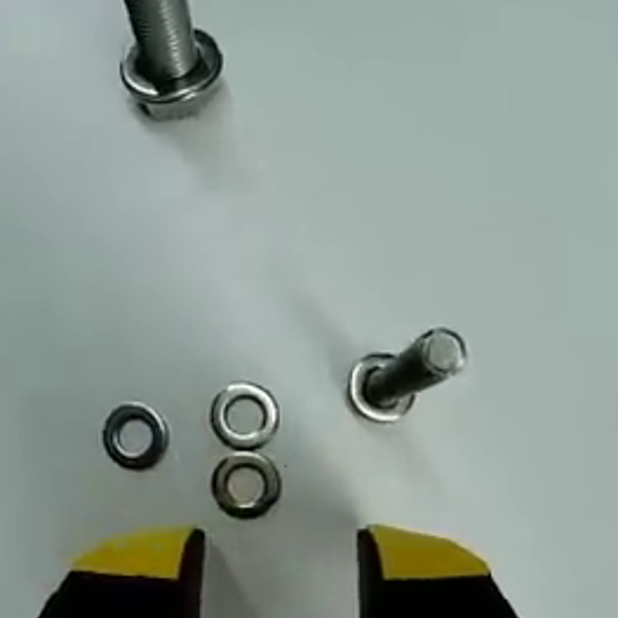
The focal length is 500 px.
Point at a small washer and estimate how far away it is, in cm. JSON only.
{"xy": [240, 393], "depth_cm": 14.2}
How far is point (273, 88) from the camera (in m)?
0.172
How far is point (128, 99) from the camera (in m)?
0.174
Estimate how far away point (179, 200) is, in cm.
16.0
